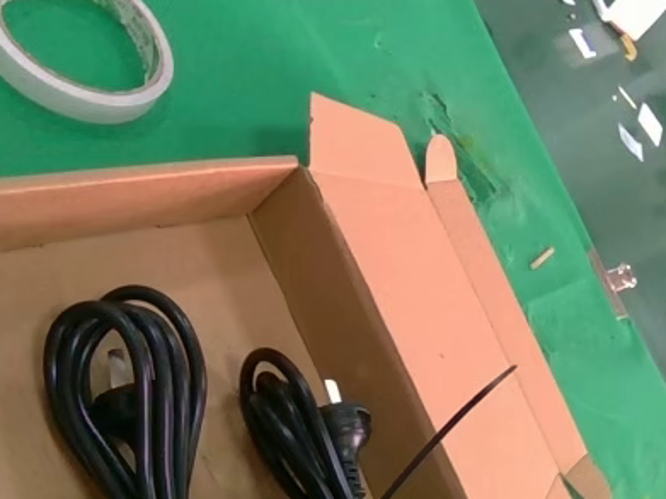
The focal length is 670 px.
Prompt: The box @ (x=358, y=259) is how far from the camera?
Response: Approximately 34.7 centimetres

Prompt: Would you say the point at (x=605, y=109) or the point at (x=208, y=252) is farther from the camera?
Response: The point at (x=605, y=109)

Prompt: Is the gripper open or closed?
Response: No gripper is clearly visible, so I can't tell.

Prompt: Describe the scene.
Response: An open cardboard box sits on a green work surface, with bundled black power cables inside it. A roll of tape lies on the surface near the box. Beyond the edge of the surface, small scraps are scattered on a dark floor.

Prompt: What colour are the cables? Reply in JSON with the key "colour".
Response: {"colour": "black"}

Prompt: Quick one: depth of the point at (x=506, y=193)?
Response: Approximately 58.9 centimetres

